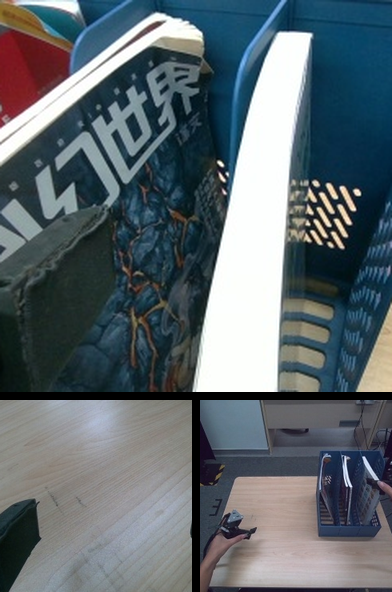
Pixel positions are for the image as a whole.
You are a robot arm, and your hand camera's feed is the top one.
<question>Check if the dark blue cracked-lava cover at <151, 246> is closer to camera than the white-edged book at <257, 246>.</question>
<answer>no</answer>
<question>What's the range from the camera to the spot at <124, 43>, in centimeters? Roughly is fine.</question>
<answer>19 centimeters</answer>
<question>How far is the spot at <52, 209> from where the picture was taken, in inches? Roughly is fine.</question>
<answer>6 inches</answer>
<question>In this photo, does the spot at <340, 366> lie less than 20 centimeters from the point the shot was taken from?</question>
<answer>no</answer>
